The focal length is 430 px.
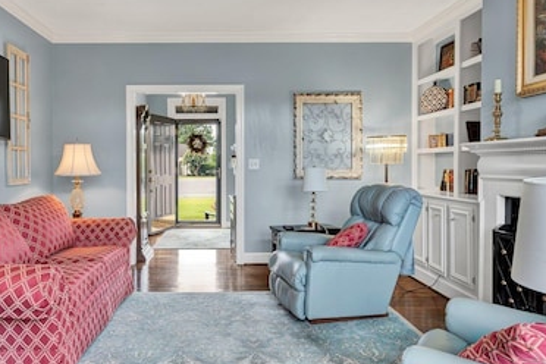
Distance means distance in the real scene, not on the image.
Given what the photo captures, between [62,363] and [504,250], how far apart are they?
8.98 feet

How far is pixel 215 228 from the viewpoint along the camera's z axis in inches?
312

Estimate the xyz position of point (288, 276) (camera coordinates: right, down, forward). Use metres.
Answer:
(0.10, 0.73, 3.40)

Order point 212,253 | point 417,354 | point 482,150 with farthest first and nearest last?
point 212,253 > point 482,150 > point 417,354

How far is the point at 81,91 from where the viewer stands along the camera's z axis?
4714mm

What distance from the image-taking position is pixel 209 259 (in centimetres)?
543

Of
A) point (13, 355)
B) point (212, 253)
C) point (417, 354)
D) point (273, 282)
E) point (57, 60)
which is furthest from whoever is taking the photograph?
point (212, 253)

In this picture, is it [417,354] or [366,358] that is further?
[366,358]

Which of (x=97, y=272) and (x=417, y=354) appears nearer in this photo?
(x=417, y=354)

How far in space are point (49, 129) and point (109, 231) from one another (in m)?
1.70

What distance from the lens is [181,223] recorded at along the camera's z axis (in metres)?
8.19

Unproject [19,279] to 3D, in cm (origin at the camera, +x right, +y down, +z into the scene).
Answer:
(-125, 48, 199)

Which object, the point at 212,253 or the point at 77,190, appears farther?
the point at 212,253

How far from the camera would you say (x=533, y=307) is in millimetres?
2743

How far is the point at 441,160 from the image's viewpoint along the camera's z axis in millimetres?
4887

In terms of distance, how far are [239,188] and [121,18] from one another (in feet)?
7.32

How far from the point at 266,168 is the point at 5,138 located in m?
2.72

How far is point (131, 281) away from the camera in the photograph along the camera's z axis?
3844mm

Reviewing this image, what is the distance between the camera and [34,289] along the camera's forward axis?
1995 mm

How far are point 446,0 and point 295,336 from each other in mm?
3295

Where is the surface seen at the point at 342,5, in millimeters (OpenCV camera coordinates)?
(626, -1657, 4142)

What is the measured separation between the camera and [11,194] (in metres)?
3.70

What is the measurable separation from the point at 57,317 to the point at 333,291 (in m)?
1.92
